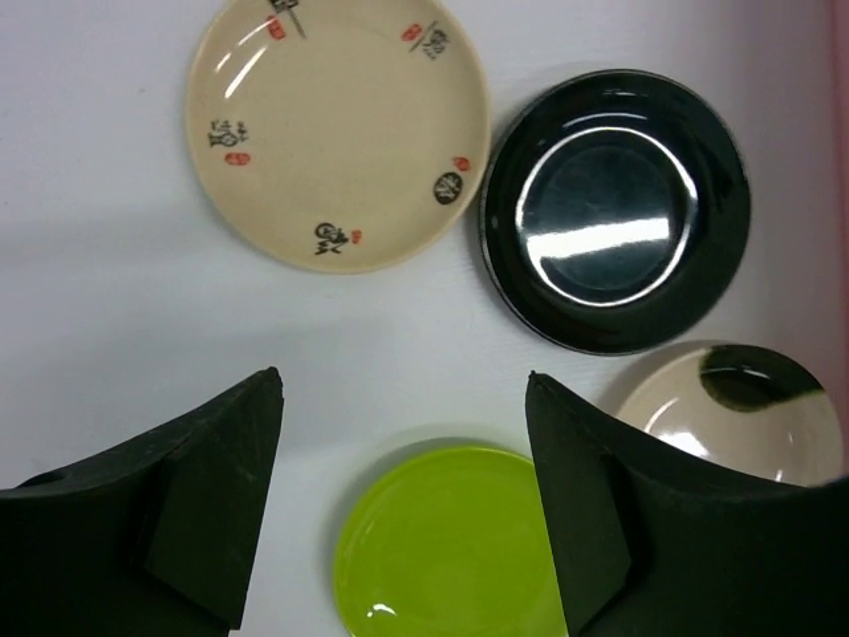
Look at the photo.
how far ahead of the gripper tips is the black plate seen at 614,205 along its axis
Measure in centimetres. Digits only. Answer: 15.1
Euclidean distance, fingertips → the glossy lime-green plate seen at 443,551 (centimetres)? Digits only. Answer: 19.7
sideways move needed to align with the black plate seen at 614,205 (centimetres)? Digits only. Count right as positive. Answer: +11.1
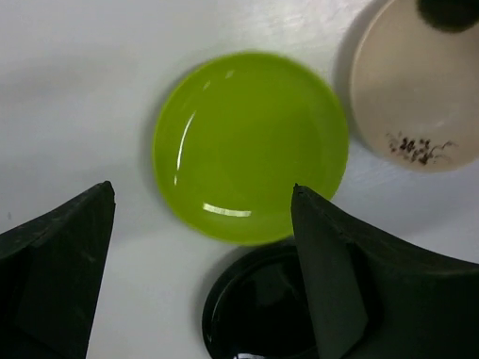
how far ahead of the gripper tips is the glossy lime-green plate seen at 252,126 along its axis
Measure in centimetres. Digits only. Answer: 11.5
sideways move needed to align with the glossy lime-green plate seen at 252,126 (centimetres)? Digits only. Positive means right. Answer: +3.1
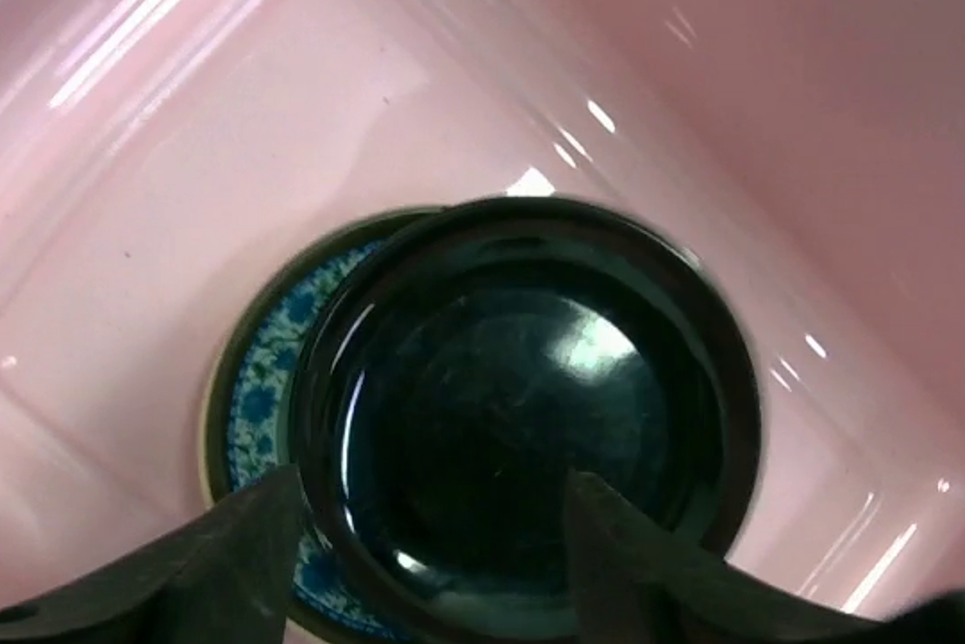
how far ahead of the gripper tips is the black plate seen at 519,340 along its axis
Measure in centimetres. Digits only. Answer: 7.0
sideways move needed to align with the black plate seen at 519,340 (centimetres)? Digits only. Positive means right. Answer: +2.3
